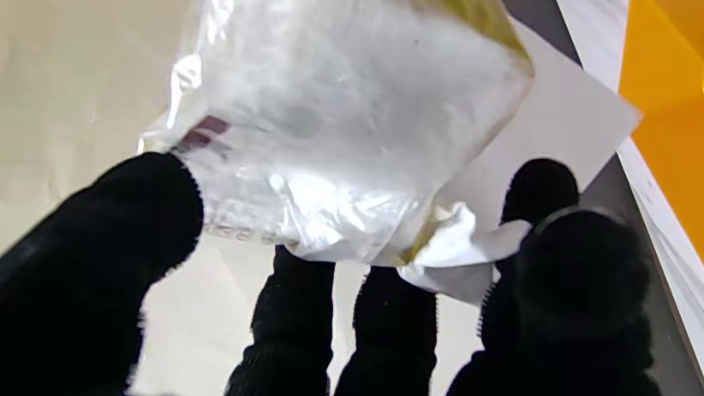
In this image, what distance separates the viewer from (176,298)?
65.4 cm

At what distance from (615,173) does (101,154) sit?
75.7 centimetres

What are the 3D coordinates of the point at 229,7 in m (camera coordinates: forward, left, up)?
(0.082, 0.021, 0.033)

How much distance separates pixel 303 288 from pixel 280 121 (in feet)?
0.168

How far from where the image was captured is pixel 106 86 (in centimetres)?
81.0

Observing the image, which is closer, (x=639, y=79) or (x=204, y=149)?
(x=204, y=149)

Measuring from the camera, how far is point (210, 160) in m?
0.094

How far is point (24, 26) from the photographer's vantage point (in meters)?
0.923

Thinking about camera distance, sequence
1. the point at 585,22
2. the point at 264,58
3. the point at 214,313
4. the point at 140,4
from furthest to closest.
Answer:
1. the point at 140,4
2. the point at 214,313
3. the point at 585,22
4. the point at 264,58

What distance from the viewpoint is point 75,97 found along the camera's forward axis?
82.4 centimetres

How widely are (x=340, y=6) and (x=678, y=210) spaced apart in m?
0.300

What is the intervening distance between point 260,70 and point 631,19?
294 mm

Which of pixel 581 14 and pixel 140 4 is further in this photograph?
pixel 140 4

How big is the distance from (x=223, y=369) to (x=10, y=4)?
882 millimetres

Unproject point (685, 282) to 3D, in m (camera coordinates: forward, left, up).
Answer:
(0.444, -0.325, -0.083)

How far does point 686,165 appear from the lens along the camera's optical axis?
0.304m

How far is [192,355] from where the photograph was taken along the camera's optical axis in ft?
2.052

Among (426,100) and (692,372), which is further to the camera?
(692,372)

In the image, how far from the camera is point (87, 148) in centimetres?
78.2

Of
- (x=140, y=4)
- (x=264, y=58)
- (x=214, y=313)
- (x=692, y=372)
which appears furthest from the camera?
(x=140, y=4)

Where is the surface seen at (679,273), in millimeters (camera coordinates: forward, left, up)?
(454, -326, -75)

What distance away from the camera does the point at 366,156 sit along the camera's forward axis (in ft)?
0.316

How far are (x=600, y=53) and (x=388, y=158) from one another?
1.750ft
